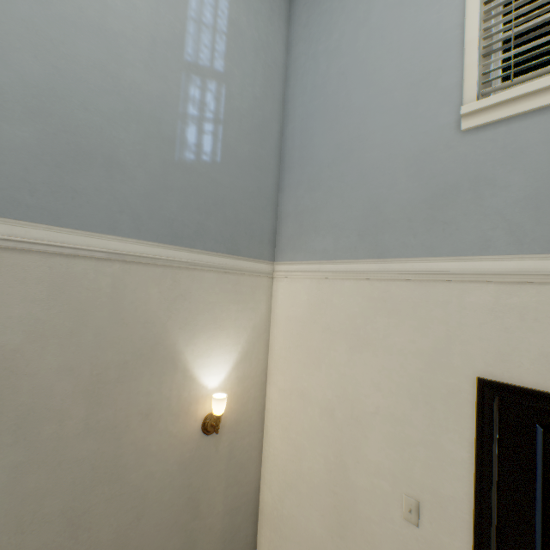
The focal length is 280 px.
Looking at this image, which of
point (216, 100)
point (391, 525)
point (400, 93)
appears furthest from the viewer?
point (216, 100)

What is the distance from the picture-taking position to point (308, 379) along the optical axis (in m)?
2.01

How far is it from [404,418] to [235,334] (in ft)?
3.91

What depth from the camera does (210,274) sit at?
1888 mm

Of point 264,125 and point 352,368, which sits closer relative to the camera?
point 352,368

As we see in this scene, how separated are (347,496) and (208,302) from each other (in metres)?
1.52

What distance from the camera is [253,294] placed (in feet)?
7.12

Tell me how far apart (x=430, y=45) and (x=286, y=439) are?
2775 millimetres

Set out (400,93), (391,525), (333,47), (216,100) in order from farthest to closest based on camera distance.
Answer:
(333,47) > (216,100) > (400,93) > (391,525)

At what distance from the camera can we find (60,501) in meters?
1.30

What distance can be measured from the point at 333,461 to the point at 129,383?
4.53 feet

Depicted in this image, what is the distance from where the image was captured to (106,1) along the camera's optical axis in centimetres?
142

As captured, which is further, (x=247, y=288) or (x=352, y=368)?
(x=247, y=288)

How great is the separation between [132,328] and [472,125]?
2102 millimetres

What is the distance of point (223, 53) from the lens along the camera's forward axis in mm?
1947

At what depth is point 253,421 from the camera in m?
2.18

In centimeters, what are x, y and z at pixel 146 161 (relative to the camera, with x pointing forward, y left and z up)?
(157, 73, 65)

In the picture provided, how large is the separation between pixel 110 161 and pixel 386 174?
1590mm

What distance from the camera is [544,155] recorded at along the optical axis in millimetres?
1237

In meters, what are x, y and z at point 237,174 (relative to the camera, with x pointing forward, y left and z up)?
(2.05, 0.28, 0.75)

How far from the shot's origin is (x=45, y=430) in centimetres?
126

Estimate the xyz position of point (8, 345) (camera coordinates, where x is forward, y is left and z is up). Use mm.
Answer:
(1166, 1131, -301)

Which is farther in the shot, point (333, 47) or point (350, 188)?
point (333, 47)
